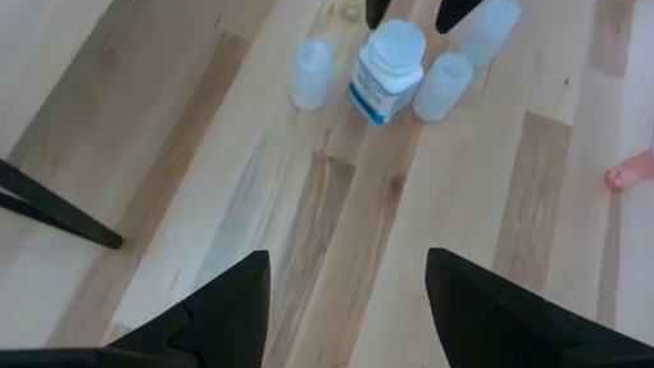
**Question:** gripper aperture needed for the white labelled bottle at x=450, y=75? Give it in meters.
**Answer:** Something like 0.031 meters.

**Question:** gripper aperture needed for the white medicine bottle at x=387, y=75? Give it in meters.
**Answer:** Something like 0.050 meters.

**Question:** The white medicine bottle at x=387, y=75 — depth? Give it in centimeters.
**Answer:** Around 31.2 centimeters.

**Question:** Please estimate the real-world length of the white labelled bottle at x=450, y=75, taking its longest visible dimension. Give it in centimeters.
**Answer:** Around 6.3 centimeters, longest side.

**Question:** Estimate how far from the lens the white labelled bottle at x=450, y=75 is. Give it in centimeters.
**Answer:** 32.5 centimeters.

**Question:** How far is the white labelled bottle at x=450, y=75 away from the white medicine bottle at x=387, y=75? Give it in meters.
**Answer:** ~0.054 meters

